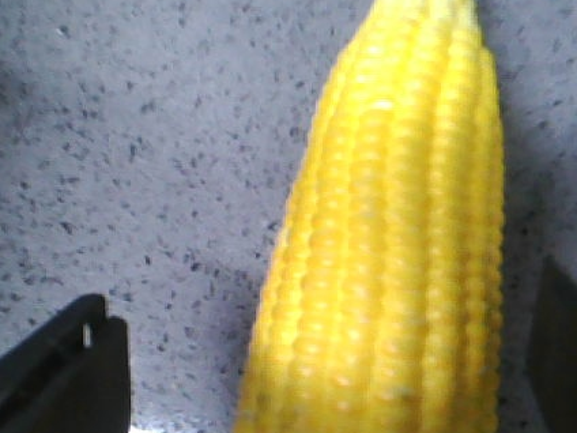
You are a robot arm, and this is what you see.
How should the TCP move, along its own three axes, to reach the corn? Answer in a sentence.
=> The displacement from the fingertips to the corn in the end-effector frame is 0.3 inches right, 0.3 inches down and 0.2 inches back.
